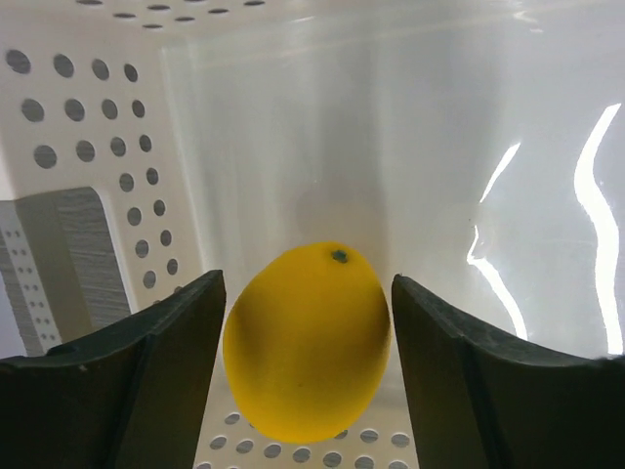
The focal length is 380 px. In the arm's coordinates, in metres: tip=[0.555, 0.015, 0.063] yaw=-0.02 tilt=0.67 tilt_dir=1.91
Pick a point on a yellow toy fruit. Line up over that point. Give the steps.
Yellow toy fruit: pixel (307, 334)
Where the gripper would land: (307, 279)
Gap right in the picture ≈ 0.006 m
Gap up in the picture ≈ -0.009 m
Picture right, in the arm's axes = (cos(yaw), sin(yaw)) = (cos(-0.02), sin(-0.02)) = (1.000, -0.020)
Picture up, in the arm's axes = (-sin(yaw), cos(yaw)) = (0.020, 1.000)
Move = gap right · picture right + gap up · picture up = 0.006 · (1.000, -0.020) + (-0.009) · (0.020, 1.000) = (0.006, -0.009) m
Goal = tip + move = (0.555, 0.015) + (0.006, -0.009) = (0.561, 0.006) m
Distance to move = √(0.006² + (-0.009)²) = 0.011 m
Lined up before the move (within 0.02 m)? 0.011 < 0.02, so yes
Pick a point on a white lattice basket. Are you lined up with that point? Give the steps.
White lattice basket: pixel (237, 131)
Where the gripper would land: (307, 279)
Gap right in the picture ≈ -0.045 m
Gap up in the picture ≈ 0.056 m
Picture right, in the arm's axes = (cos(yaw), sin(yaw)) = (cos(-0.02), sin(-0.02)) = (1.000, -0.020)
Picture up, in the arm's axes = (-sin(yaw), cos(yaw)) = (0.020, 1.000)
Move = gap right · picture right + gap up · picture up = -0.045 · (1.000, -0.020) + 0.056 · (0.020, 1.000) = (-0.044, 0.057) m
Goal = tip + move = (0.555, 0.015) + (-0.044, 0.057) = (0.511, 0.072) m
Distance to move = √((-0.044)² + 0.057²) = 0.072 m
Lined up (within 0.02 m)? 0.072 ≥ 0.02, so no
